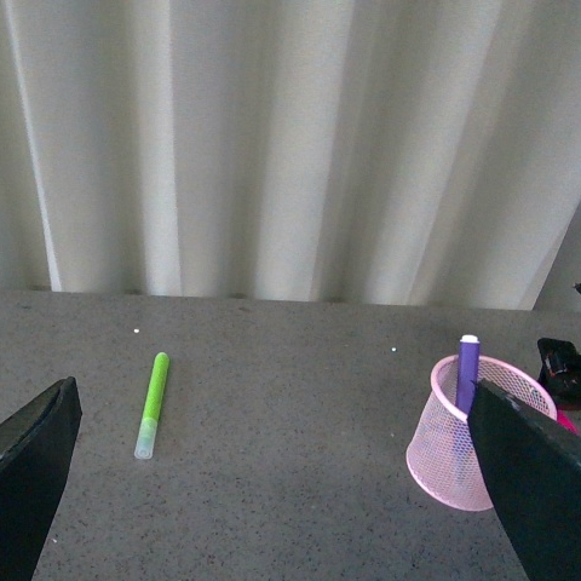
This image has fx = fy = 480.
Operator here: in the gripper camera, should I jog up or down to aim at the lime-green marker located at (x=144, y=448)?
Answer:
down
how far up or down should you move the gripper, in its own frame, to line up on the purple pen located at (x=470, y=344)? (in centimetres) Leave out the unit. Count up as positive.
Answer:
-16.4
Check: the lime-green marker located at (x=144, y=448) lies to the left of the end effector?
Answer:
yes
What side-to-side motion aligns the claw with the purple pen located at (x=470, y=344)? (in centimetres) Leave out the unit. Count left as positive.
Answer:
-19.4
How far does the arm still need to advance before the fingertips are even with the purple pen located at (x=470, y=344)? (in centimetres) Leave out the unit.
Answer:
24.8
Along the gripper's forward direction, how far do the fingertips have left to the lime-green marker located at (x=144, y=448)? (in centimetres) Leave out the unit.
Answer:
22.8
